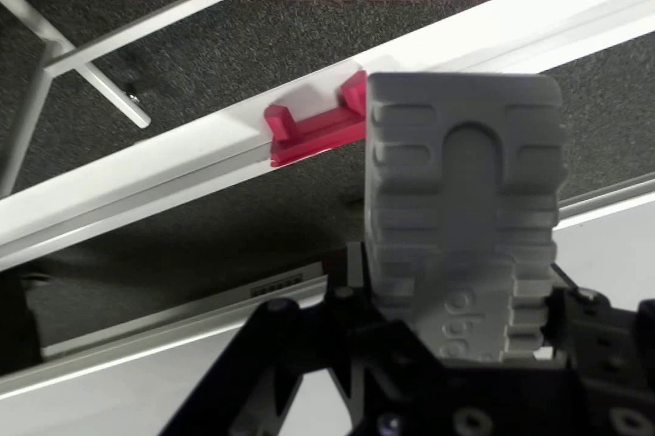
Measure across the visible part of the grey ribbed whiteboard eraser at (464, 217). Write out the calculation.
True span ≈ 5.8 cm
Opposite edges: (364, 215), (557, 219)
Apparent span = √((557 - 364)² + (219 - 215)²) = 193 px
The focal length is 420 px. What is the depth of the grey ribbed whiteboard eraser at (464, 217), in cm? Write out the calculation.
Distance from the camera = focal length × true span / apparent span = 420 × 5.8 / 193 = 12.6 cm
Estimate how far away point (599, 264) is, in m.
0.343
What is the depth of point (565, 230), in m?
0.364
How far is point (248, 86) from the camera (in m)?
1.243
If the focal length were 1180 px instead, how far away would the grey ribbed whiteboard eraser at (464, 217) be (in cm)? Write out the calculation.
Distance from the camera = focal length × true span / apparent span = 1180 × 5.8 / 193 = 35.5 cm
